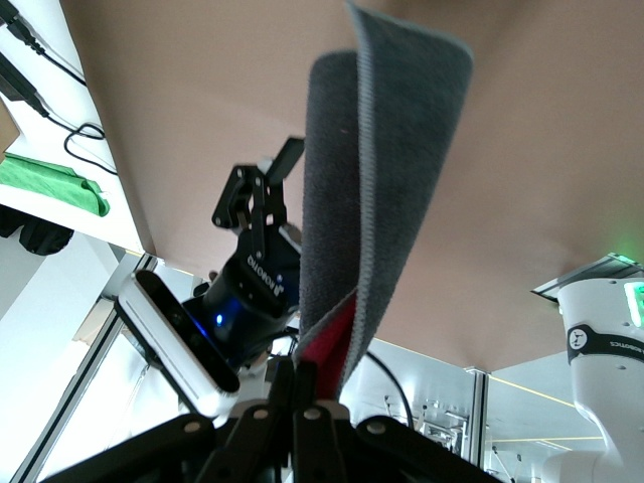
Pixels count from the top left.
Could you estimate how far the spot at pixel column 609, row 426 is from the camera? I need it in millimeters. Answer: About 584 millimetres.
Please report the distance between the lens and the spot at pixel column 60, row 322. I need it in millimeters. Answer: About 2460 millimetres.
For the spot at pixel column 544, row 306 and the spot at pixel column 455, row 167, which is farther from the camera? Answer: The spot at pixel column 544, row 306.
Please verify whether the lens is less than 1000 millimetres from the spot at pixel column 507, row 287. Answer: Yes.
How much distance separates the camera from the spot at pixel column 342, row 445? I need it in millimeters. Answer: About 109 millimetres.
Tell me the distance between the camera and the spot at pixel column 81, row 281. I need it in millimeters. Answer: About 2548 millimetres.
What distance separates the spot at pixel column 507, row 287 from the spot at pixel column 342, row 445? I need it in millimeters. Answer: About 795 millimetres.
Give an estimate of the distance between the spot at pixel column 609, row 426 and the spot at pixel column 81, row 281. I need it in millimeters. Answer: About 2831 millimetres.
